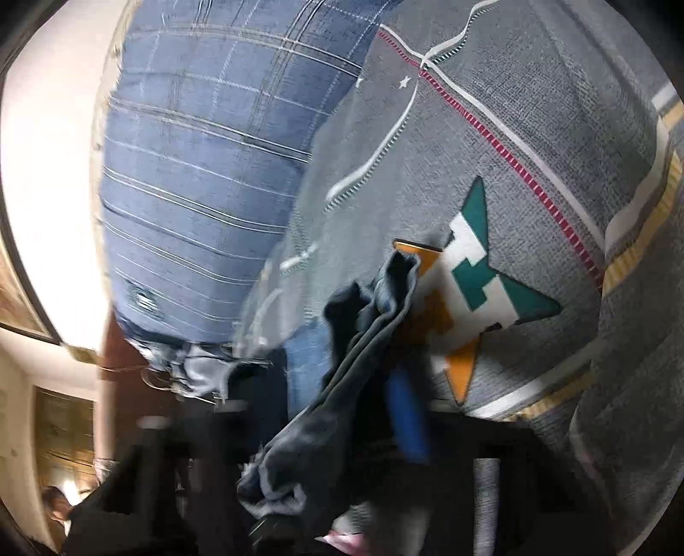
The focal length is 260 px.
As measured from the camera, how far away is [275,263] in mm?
315

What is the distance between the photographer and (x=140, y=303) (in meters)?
0.585

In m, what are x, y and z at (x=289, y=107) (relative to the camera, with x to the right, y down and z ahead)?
(-0.063, -0.232, 0.277)

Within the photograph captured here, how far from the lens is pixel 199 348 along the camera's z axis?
27.45 inches

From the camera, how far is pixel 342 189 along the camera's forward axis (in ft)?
0.627

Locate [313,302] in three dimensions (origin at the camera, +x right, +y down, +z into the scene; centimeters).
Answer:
(-2.1, 1.3, 21.8)

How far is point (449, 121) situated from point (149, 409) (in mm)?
1089

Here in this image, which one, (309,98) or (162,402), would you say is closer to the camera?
(309,98)

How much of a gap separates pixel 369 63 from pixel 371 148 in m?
0.114

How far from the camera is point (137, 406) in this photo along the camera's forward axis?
68.0cm

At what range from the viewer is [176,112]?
266 millimetres

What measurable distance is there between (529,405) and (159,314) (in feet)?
2.579

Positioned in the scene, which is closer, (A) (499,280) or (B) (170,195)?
(A) (499,280)

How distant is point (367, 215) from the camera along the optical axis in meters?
0.162

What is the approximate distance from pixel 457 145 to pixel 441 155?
0.41 inches

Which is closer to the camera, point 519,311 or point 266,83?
point 519,311

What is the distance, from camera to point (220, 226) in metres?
0.415

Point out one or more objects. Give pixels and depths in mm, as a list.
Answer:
- grey bedspread (534, 140): 69 mm
